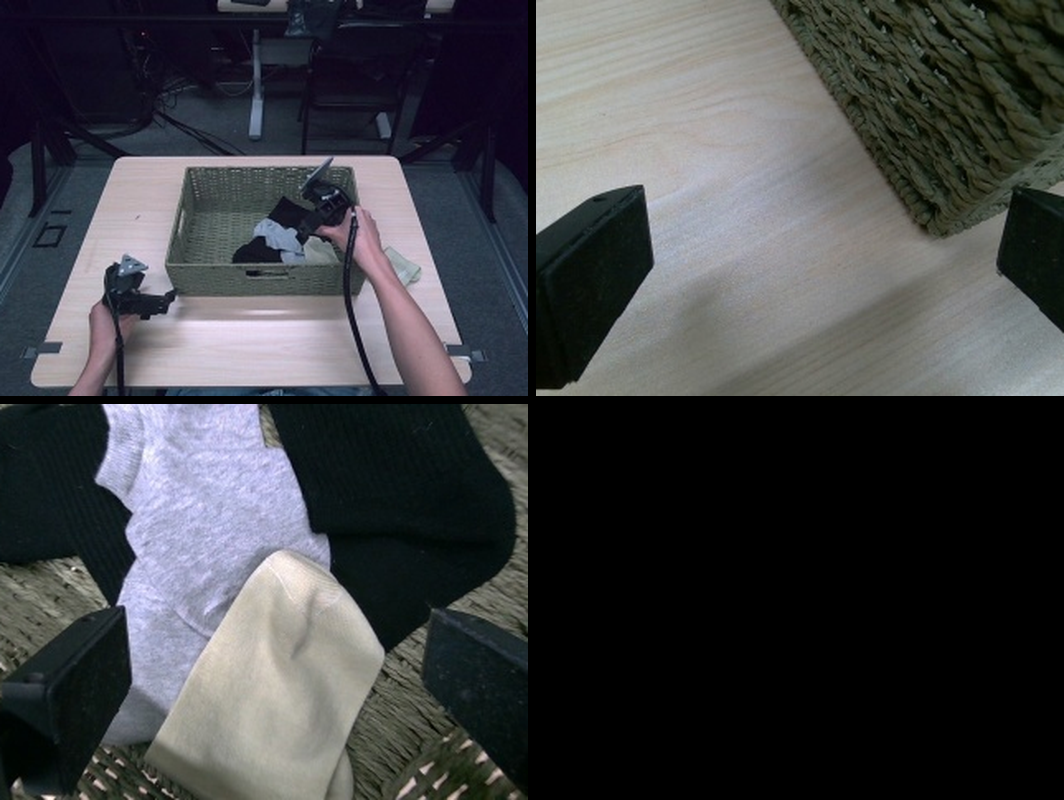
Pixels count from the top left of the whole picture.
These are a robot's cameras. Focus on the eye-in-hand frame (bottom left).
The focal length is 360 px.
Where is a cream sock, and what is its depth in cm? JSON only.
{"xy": [271, 680], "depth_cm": 14.8}
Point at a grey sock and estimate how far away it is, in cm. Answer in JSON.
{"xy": [197, 528], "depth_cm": 14.5}
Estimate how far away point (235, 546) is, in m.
0.146
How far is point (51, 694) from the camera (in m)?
0.062
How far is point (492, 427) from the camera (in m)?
0.151
